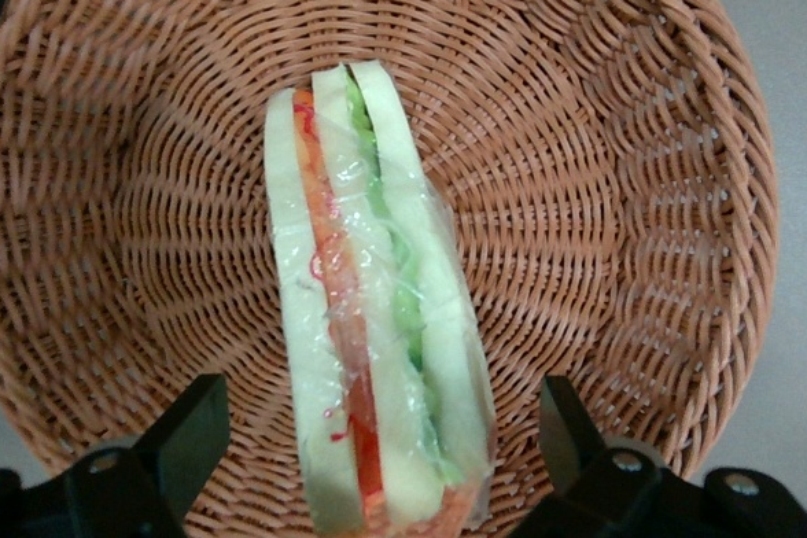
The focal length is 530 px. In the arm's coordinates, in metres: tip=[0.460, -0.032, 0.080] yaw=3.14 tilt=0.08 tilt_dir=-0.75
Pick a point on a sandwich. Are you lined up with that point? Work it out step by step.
Sandwich: pixel (372, 332)
Spot straight below the gripper: (388, 386)
Gap right in the image ≈ 0.000 m
Gap up in the image ≈ 0.026 m
Image right, in the arm's axes = (cos(yaw), sin(yaw)) = (cos(3.14), sin(3.14)) = (-1.000, 0.002)
Image up, in the arm's axes = (-sin(yaw), cos(yaw)) = (-0.002, -1.000)
Move = gap right × image right + gap up × image up = 0.000 × (-1.000, 0.002) + 0.026 × (-0.002, -1.000) = (0.000, -0.026) m
New position = tip + move = (0.460, -0.032) + (0.000, -0.026) = (0.460, -0.058) m
Length of the move = √(0.000² + (-0.026)²) = 0.026 m
Lined up (within 0.02 m)? 0.026 ≥ 0.02, so no
